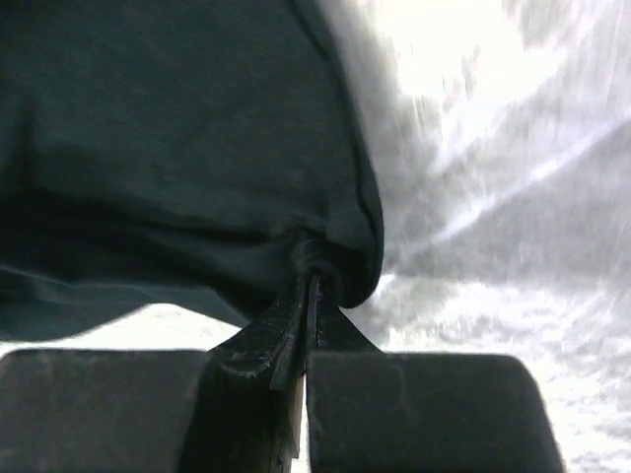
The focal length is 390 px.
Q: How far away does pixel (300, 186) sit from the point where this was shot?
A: approximately 136 mm
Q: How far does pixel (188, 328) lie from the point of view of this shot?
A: approximately 210 mm
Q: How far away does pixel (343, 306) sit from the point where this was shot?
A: approximately 165 mm
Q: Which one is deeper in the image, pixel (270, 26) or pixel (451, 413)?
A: pixel (270, 26)
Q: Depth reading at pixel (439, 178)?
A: approximately 123 mm
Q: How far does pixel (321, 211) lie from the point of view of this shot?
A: approximately 139 mm
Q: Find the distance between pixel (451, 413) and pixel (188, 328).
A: approximately 201 mm
